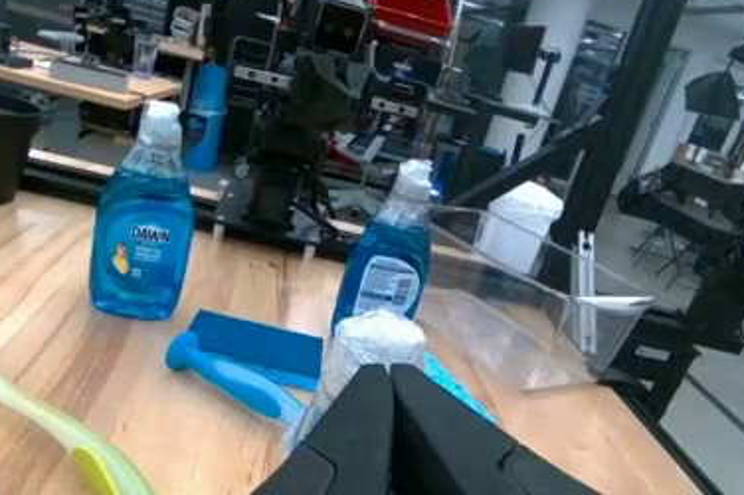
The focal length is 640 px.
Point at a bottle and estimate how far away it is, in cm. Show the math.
Pixel: (141, 242)
Endpoints: (130, 314), (163, 101)
Apparent size = sqrt((163 - 130)^2 + (314 - 101)^2) = 216 px
Physical size ≈ 16.6 cm
Distance from the camera = focal length * physical size / apparent size = 640 * 16.6 / 216 = 49.2 cm
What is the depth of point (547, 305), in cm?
52.9
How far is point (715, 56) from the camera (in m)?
5.07
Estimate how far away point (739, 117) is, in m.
4.92
